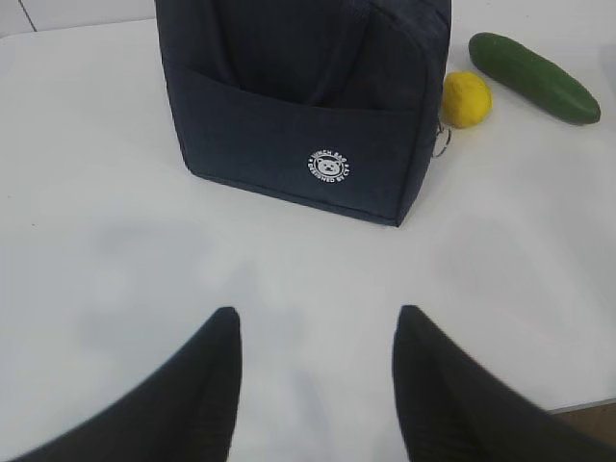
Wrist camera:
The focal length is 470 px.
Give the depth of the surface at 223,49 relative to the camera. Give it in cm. 35.0
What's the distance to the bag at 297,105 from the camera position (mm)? 351
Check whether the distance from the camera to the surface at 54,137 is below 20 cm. no
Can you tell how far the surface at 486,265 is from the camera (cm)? 40.4
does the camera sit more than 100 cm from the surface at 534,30 no
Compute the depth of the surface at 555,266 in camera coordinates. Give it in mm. 402
